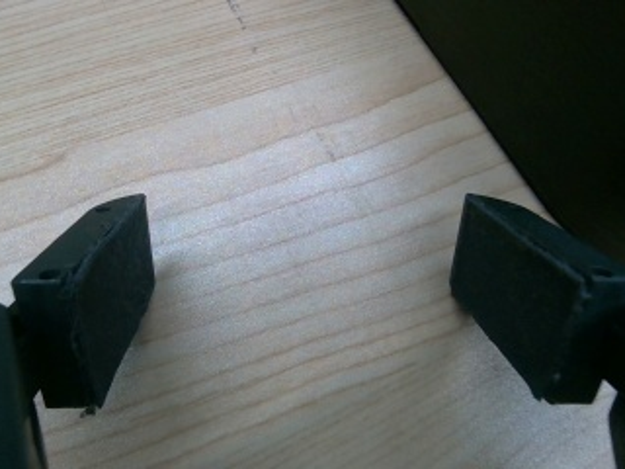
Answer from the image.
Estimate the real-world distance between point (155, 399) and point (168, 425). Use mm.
about 6 millimetres
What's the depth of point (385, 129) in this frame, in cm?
about 12.4 centimetres
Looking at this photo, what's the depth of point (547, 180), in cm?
about 11.3 centimetres
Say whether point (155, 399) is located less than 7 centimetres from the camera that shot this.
no
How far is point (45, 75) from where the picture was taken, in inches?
about 4.8 inches
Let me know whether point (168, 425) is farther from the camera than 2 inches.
yes
